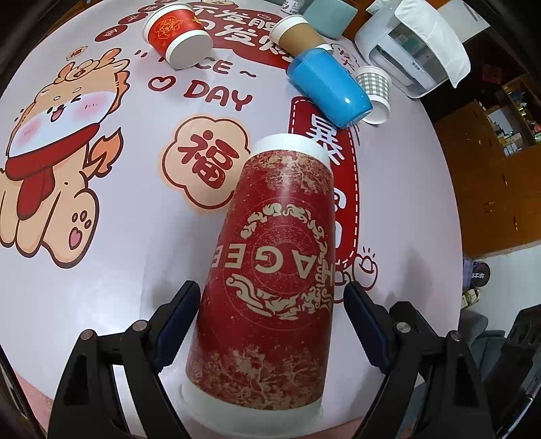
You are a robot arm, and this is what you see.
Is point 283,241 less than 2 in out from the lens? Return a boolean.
False
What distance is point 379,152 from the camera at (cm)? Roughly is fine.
27 cm
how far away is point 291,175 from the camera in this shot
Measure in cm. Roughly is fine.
11 cm
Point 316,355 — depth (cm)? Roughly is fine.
7 cm
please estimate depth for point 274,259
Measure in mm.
86 mm
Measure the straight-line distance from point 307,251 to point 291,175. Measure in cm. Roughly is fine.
4 cm
